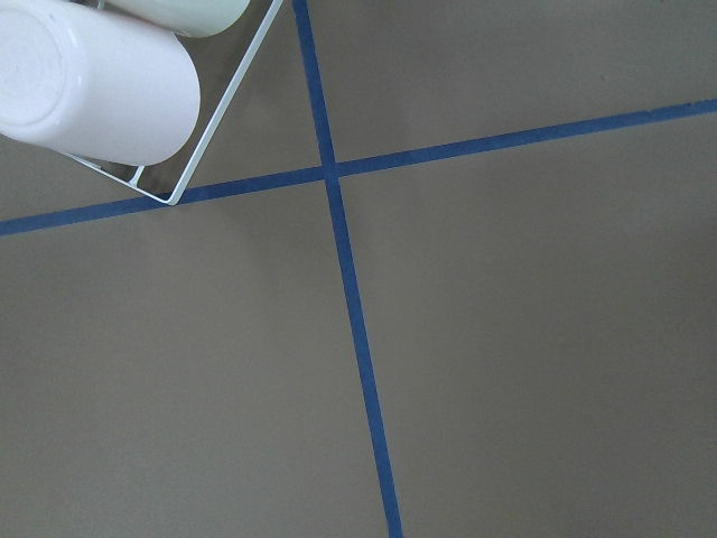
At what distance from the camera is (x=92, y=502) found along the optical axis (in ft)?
1.20

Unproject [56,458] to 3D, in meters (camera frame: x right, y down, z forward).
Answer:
(-0.211, 0.131, 0.363)

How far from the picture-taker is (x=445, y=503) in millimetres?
375

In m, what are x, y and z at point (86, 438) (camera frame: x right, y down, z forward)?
(-0.190, 0.117, 0.363)

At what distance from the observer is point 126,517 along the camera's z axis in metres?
0.37

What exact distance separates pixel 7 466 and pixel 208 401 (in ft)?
0.48

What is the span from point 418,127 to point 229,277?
0.17 metres

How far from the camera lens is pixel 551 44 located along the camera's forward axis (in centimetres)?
37.2

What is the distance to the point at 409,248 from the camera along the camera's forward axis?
371 mm

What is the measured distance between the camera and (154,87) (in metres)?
0.24

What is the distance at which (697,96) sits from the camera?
1.239 ft

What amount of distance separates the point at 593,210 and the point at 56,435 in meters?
0.41

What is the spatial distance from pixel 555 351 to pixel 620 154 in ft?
0.49

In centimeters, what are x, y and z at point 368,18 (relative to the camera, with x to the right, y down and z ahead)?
(0.6, -17.9, 36.7)

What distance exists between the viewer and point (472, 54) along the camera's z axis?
0.37m

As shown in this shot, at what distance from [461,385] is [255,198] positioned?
0.645 feet

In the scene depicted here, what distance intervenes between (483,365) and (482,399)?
0.079ft

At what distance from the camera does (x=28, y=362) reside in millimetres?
361
